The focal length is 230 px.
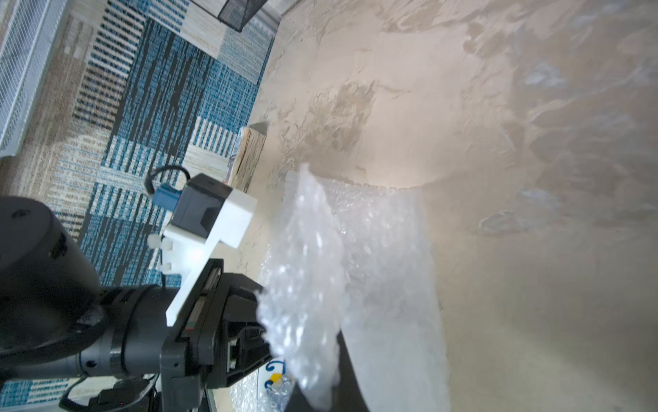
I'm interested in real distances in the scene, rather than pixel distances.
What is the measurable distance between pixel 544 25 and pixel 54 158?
0.766 metres

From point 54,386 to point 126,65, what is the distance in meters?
0.719

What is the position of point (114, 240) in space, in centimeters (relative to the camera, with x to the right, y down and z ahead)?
(-50.8, 8.2, 55.6)

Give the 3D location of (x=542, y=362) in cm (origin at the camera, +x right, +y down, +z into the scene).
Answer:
(11.1, 7.5, 11.7)

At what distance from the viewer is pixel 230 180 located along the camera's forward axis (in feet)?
1.511

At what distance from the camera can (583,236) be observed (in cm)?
11.7

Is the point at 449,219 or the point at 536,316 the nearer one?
the point at 536,316

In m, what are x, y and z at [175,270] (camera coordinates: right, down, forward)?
(-0.107, 0.044, 0.166)

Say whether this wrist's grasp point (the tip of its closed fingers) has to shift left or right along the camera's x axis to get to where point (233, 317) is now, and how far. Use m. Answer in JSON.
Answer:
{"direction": "left", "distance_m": 0.067}

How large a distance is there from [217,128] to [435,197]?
617 millimetres

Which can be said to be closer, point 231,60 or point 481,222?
point 481,222

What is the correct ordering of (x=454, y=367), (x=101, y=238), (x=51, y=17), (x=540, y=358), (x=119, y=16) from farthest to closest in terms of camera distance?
1. (x=101, y=238)
2. (x=119, y=16)
3. (x=51, y=17)
4. (x=454, y=367)
5. (x=540, y=358)

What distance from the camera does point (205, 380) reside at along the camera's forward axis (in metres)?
0.159

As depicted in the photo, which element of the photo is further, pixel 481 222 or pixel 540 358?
pixel 481 222

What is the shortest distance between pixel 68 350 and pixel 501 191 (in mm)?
290

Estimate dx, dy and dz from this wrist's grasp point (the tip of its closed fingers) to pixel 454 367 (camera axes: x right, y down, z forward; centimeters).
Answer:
(8.1, 4.5, 4.9)

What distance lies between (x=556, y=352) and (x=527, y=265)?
40 mm

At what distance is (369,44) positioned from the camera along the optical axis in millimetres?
287

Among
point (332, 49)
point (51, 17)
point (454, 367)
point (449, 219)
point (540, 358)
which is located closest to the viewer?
point (540, 358)

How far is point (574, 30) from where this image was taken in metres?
0.139

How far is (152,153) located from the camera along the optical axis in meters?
0.561

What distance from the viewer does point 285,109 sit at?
0.431 m

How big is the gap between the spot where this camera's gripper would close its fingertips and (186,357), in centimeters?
10.2

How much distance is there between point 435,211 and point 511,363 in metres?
0.093

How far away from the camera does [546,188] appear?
0.132 metres

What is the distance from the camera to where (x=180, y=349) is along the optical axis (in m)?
0.137

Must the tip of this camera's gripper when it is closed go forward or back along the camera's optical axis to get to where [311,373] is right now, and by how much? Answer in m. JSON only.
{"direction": "back", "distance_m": 0.028}
